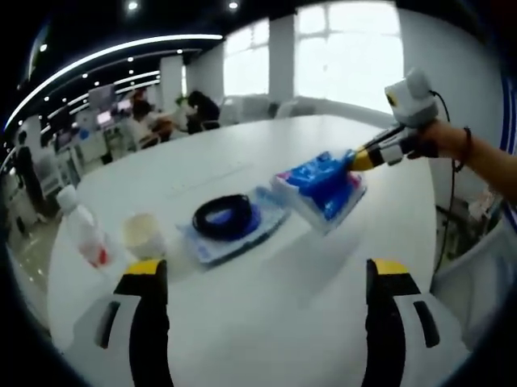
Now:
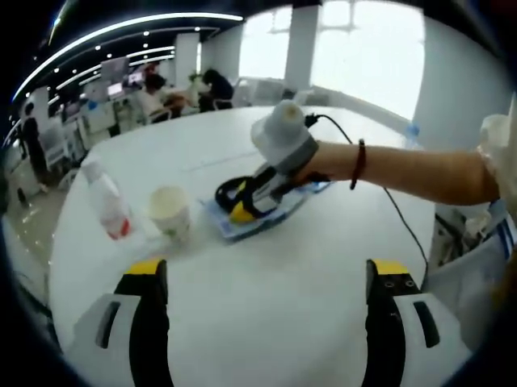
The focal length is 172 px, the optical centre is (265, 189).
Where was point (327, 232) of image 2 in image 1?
[316, 247]
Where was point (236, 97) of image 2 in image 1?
[222, 116]
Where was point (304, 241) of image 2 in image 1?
[289, 260]
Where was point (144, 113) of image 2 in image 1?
[134, 140]
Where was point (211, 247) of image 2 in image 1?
[190, 274]
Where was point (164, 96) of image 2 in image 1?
[152, 121]
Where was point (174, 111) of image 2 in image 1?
[162, 136]
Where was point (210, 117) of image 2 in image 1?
[195, 139]
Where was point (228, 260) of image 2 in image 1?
[207, 287]
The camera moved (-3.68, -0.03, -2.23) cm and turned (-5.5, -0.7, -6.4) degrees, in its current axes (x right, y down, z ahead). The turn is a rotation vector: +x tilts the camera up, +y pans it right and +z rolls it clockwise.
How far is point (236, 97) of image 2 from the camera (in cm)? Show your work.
Same point in image 1: (222, 116)
Lens distortion: too large to triangulate
Depth ~ 240.5 cm
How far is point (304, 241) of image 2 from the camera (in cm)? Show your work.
Same point in image 1: (289, 260)
Lens distortion: too large to triangulate
Depth ~ 27.8 cm
